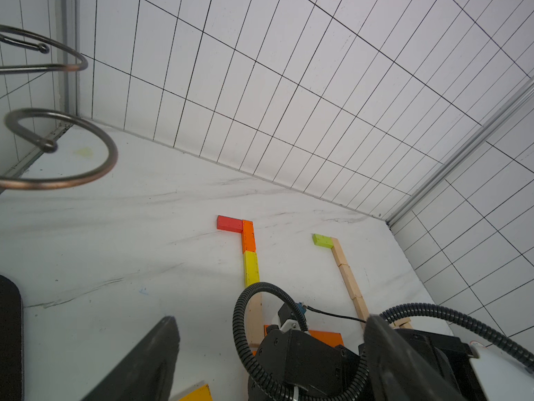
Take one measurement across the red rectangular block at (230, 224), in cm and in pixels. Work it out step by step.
Actual size ~ 6.2 cm
Opposite edges: (216, 222), (242, 226)
Size in the image = sqrt((242 - 216)**2 + (226 - 222)**2) = 26 px
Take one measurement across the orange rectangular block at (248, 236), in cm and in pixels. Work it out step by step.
Actual size ~ 7.3 cm
Opposite edges: (247, 220), (249, 250)
Size in the image = sqrt((249 - 247)**2 + (250 - 220)**2) = 30 px
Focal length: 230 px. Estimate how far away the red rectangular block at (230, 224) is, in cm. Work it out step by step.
Depth = focal length * actual size / size in the image = 230 * 6.2 / 26 = 54.8 cm
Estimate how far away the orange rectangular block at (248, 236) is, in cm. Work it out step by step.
Depth = focal length * actual size / size in the image = 230 * 7.3 / 30 = 56.0 cm
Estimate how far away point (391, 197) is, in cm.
94.2
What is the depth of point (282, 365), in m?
0.18
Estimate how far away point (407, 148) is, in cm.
80.2
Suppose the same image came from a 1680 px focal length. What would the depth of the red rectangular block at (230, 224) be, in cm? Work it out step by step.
Depth = focal length * actual size / size in the image = 1680 * 6.2 / 26 = 400.6 cm
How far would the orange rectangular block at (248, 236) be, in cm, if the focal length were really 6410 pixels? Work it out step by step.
Depth = focal length * actual size / size in the image = 6410 * 7.3 / 30 = 1559.8 cm
